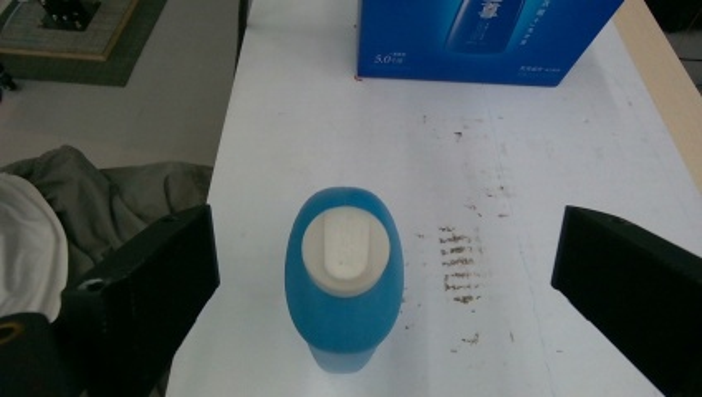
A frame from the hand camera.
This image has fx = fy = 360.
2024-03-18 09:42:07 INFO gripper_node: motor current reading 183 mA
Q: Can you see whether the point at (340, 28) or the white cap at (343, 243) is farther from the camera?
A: the point at (340, 28)
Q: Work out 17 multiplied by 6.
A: 102
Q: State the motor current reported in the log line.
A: The motor current reported is 183 mA.
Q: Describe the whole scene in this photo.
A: A camera looks down on a white tabletop with brownish scuff marks, between two black gripper fingers. A blue container with a pale top stands near the middle, and a blue box with white printing sits at the far end. On the left, grey and white fabric and part of the floor can be seen.
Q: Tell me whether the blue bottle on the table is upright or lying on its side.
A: Upright
